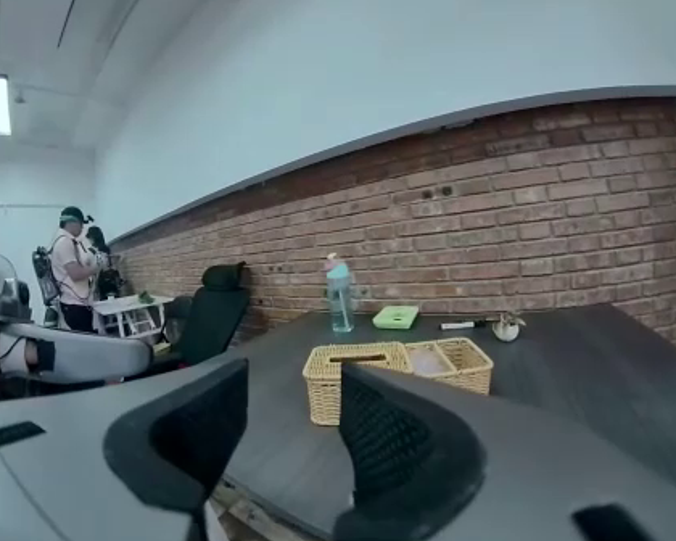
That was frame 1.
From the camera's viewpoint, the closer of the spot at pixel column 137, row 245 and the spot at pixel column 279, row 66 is the spot at pixel column 279, row 66.
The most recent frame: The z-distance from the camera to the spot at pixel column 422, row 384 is 9 centimetres.
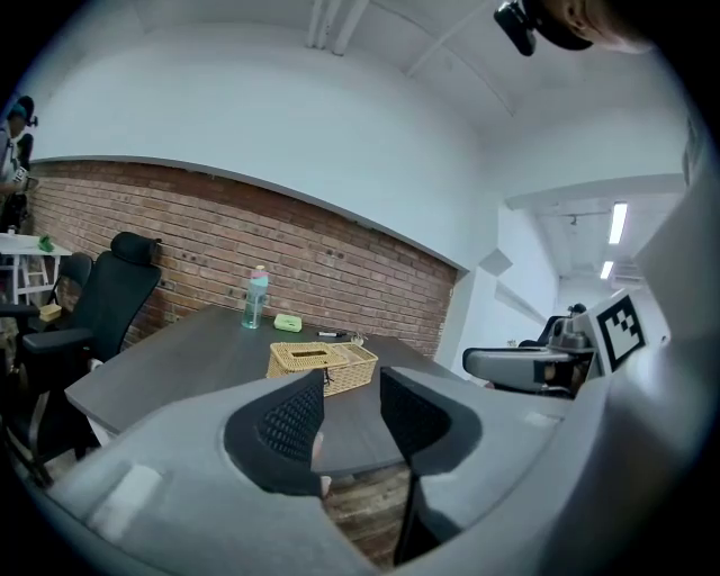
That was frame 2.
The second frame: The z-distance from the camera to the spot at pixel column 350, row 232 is 102 centimetres.
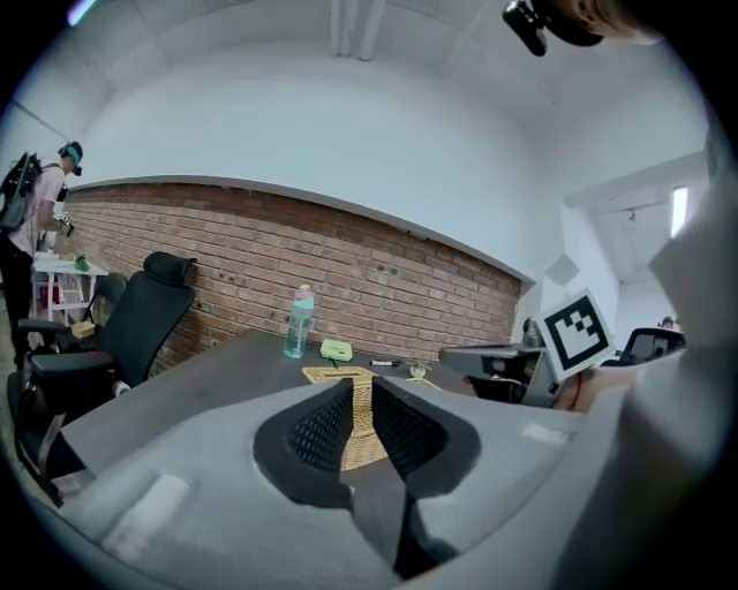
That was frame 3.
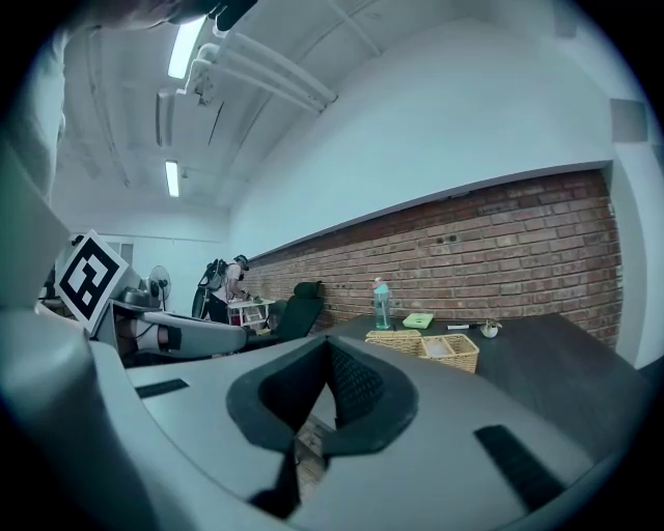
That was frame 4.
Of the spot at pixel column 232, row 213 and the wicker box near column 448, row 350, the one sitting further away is the spot at pixel column 232, row 213.
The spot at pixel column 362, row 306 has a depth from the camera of 114 centimetres.
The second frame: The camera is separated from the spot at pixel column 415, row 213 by 104 centimetres.
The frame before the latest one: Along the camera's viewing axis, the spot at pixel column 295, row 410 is 7 centimetres out.
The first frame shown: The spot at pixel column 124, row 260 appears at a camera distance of 245 centimetres.
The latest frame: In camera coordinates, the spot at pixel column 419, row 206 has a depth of 86 centimetres.
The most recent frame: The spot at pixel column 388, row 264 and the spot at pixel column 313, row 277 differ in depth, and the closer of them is the spot at pixel column 388, row 264.
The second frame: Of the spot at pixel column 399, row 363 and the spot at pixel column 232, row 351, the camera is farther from the spot at pixel column 399, row 363.
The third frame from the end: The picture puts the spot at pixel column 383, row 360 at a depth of 74 centimetres.
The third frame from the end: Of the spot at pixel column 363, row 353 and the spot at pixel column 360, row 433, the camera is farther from the spot at pixel column 363, row 353.
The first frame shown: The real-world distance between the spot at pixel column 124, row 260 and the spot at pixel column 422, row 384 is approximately 365 centimetres.
